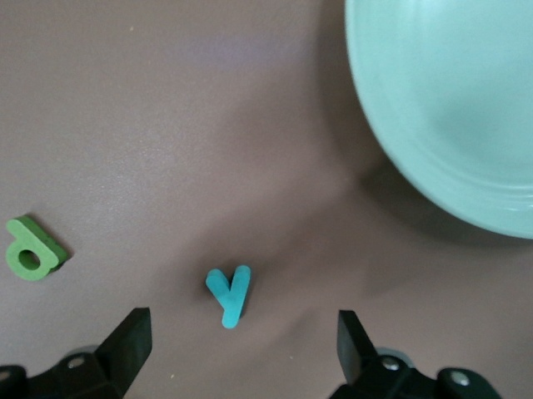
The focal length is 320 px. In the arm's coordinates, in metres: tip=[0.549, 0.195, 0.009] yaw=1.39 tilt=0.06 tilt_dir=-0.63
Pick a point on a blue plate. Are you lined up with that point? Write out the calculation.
Blue plate: at (443, 66)
Where the gripper would land: (249, 301)
Gap right in the image ≈ 0.096 m
Gap up in the image ≈ 0.122 m
Image right, in the arm's axes = (cos(yaw), sin(yaw)) = (cos(1.39), sin(1.39)) = (0.180, 0.984)
Image up, in the arm's axes = (-sin(yaw), cos(yaw)) = (-0.984, 0.180)
Move = gap right · image right + gap up · image up = 0.096 · (0.180, 0.984) + 0.122 · (-0.984, 0.180) = (-0.103, 0.116) m
Target = tip + move = (0.549, 0.195) + (-0.103, 0.116) = (0.446, 0.311) m
Distance to move = √((-0.103)² + 0.116²) = 0.155 m
Lined up (within 0.02 m)? 0.155 ≥ 0.02, so no
